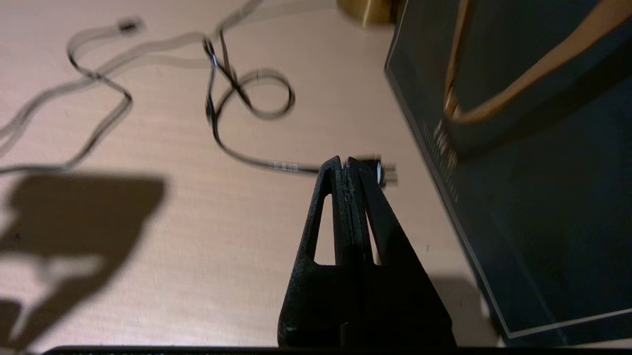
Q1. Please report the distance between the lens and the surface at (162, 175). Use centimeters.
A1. Roughly 31 cm.

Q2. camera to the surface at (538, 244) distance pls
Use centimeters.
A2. Roughly 21 cm.

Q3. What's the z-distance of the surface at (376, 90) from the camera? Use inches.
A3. Roughly 16 in.

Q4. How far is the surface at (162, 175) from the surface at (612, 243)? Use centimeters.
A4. Roughly 34 cm.

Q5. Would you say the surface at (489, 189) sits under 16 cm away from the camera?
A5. No.

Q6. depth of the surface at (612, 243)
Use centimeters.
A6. Roughly 16 cm.

